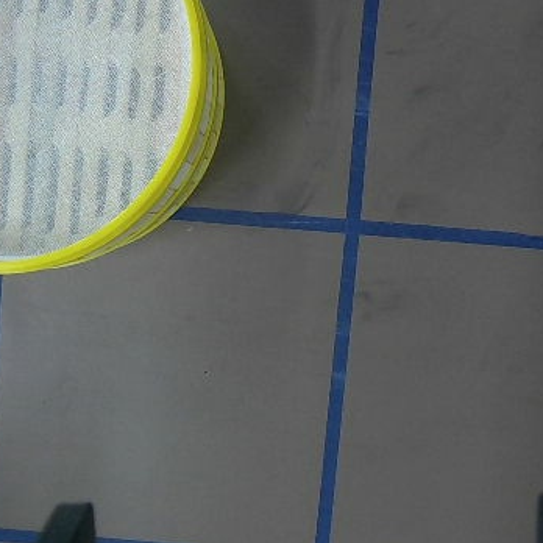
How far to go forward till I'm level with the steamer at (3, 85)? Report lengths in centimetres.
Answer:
I'd say 26.2 centimetres.
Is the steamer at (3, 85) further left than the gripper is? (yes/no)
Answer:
yes
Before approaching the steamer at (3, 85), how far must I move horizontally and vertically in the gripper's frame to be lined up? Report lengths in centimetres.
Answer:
Shift 15.6 centimetres to the left and 12.6 centimetres up.
